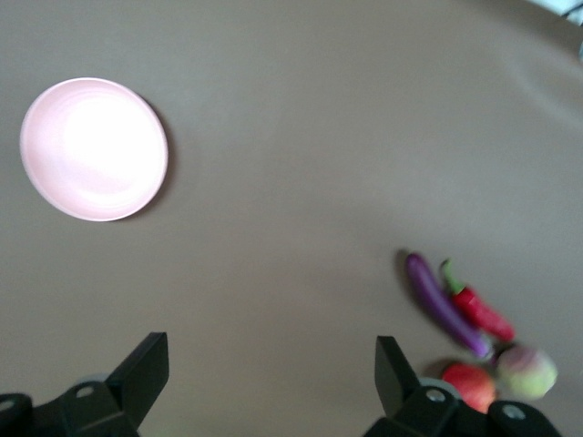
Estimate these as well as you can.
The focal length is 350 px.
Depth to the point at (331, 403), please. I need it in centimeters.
60.5
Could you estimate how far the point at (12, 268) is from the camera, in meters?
0.536
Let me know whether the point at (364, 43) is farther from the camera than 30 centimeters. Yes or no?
yes
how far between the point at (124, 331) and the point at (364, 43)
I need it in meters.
0.576
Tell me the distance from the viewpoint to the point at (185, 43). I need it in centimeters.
49.2
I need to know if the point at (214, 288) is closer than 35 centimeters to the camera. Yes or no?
no
